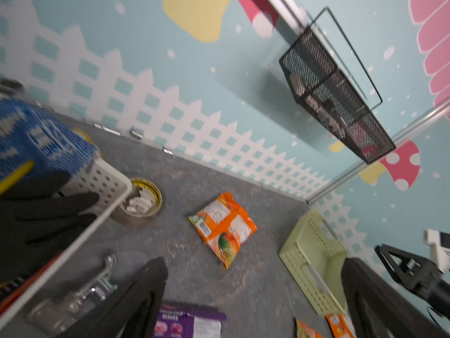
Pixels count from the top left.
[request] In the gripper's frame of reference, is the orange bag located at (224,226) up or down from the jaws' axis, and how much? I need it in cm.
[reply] Down 24.2 cm.
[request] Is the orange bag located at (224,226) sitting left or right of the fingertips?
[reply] Left.
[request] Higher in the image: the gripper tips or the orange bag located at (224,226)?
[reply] The orange bag located at (224,226).
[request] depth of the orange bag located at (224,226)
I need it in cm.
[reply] Around 45.5 cm.
